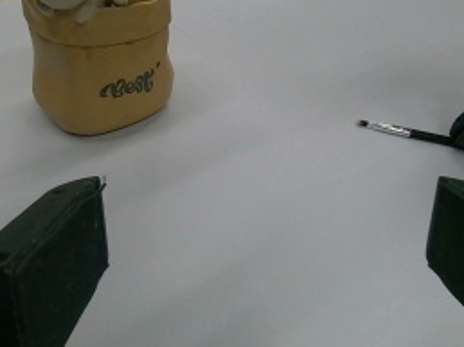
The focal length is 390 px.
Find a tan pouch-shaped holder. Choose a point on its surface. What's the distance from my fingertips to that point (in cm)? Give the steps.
Where the fingertips would meet: at (260, 200), depth: about 11.4 cm
Tan pouch-shaped holder: at (103, 71), depth: about 20.9 cm
Forward = object depth - fingertip depth = 20.9 - 11.4 = 9.5 cm
Right of the fingertips: about -7.6 cm
Down from the fingertips: about -6.3 cm
Distance = sqrt(forward^2 + right^2 + down^2) = sqrt(9.5^2 + (-7.6)^2 + (-6.3)^2) = 13.7 cm
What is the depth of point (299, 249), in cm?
19.9
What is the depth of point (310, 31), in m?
0.371
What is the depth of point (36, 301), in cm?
6.6
